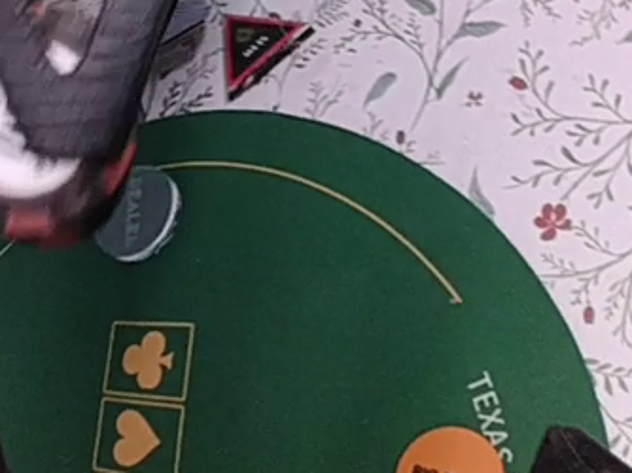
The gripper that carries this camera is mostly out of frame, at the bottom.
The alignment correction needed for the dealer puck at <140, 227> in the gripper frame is 8cm left and 12cm down.
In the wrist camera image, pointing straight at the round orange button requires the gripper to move down.
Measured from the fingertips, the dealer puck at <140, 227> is 29cm away.
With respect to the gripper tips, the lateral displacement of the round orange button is 8cm right.
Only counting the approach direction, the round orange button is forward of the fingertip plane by 10cm.
